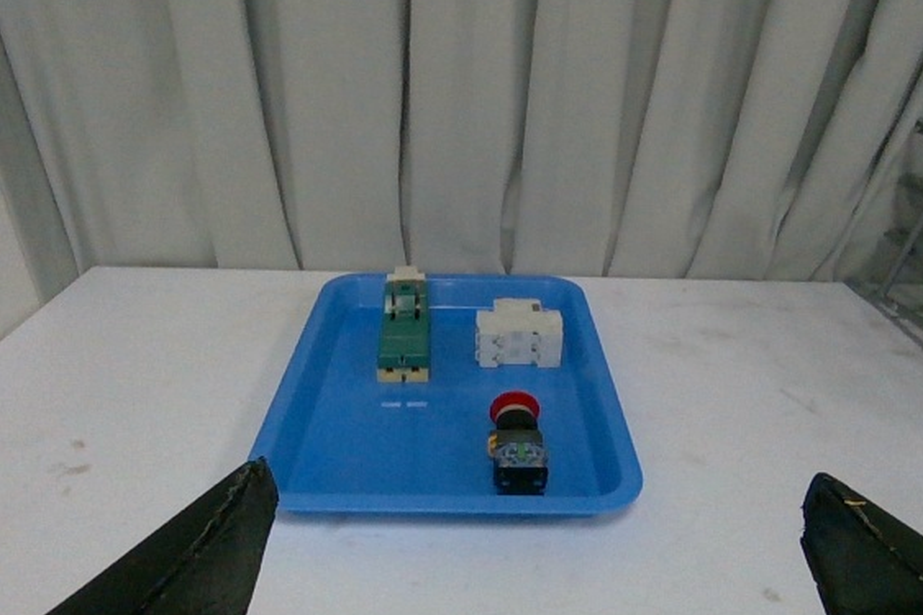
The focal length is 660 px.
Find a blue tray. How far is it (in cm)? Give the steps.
Location: (351, 443)
Edge pixels: (278, 393), (616, 396)
Size in pixels = sqrt((616 - 278)^2 + (396 - 393)^2) = 338 px
True size ≈ 25.6 cm
Depth = focal length * true size / size in pixels = 660 * 25.6 / 338 = 50.0 cm
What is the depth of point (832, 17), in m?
0.573
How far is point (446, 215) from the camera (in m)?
0.692
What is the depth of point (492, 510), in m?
0.402
